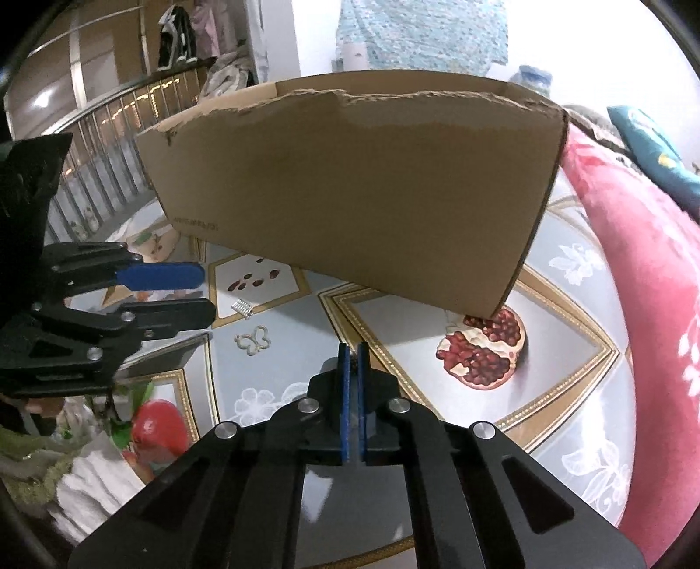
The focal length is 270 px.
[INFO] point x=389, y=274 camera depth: 14.3 cm
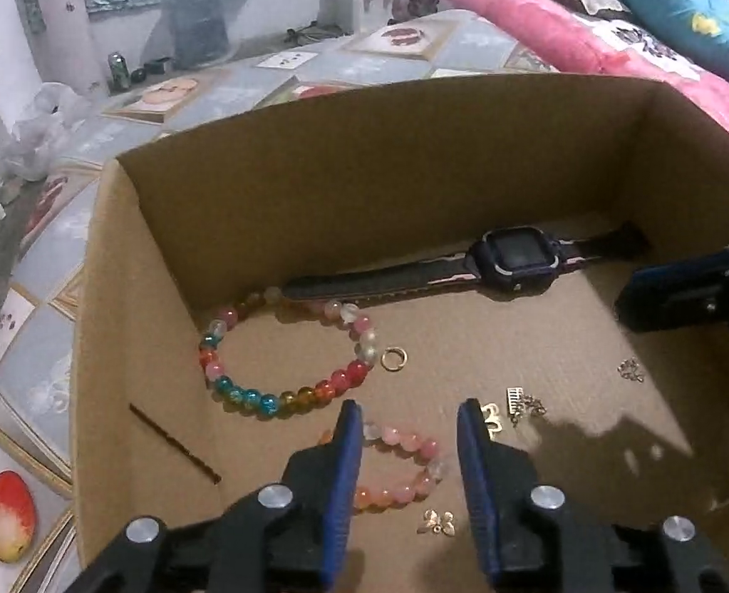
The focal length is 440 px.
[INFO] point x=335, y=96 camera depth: 17.3 cm
